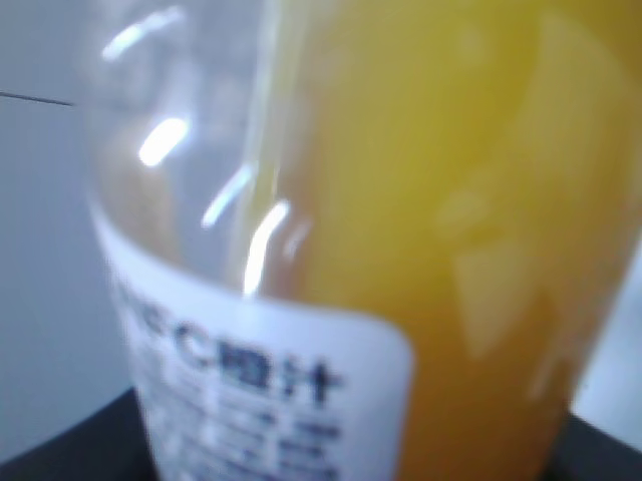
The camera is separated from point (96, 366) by 0.364 meters.
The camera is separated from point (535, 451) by 0.068 meters.
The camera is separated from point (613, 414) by 0.144 meters.
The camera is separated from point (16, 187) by 0.351 meters.
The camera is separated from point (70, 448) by 0.068 meters.
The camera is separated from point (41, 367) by 0.358 meters.
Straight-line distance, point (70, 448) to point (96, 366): 0.332 meters.
